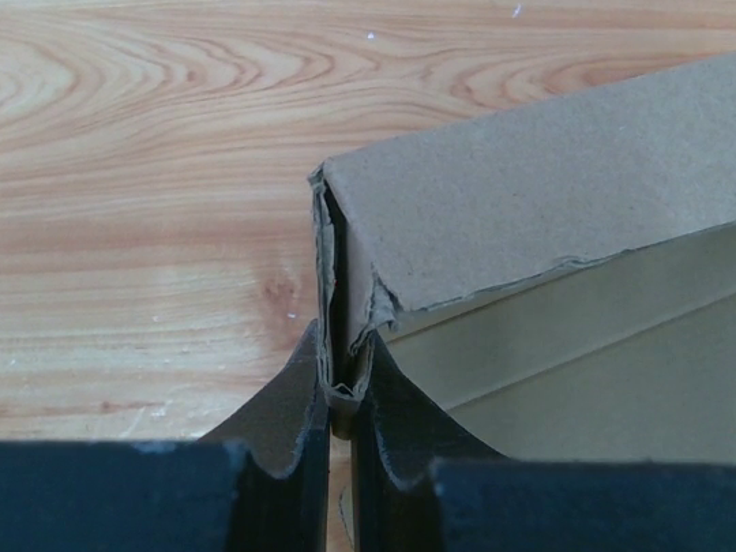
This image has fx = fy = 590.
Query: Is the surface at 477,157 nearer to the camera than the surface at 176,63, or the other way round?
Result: The surface at 477,157.
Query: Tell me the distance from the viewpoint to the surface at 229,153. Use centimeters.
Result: 22 centimeters.
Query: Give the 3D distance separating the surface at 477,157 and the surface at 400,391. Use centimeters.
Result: 4 centimeters.
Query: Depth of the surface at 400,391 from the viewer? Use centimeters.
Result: 10 centimeters.
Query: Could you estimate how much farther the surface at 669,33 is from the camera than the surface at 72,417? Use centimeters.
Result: 6 centimeters.
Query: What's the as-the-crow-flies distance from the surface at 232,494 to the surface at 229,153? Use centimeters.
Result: 20 centimeters.
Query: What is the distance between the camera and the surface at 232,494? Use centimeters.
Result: 3 centimeters.
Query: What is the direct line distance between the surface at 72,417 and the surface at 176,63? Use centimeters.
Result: 14 centimeters.
